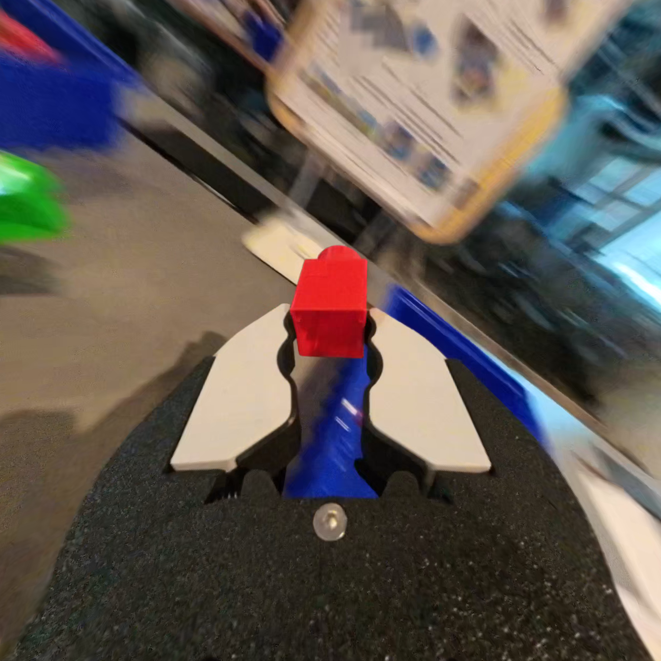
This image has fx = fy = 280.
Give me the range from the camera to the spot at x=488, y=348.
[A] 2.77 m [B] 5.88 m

A

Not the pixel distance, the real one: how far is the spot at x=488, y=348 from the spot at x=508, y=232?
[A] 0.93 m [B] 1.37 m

B

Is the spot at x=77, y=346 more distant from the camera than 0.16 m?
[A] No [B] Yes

B

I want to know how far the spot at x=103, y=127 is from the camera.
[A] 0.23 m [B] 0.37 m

B

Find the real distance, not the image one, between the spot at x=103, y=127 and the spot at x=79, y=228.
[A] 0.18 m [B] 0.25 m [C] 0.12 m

A

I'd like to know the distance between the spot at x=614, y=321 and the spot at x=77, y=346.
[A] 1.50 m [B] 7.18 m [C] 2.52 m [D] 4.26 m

D

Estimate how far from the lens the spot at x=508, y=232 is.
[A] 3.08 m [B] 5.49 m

A

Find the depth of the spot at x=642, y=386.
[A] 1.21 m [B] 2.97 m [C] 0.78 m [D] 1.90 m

B

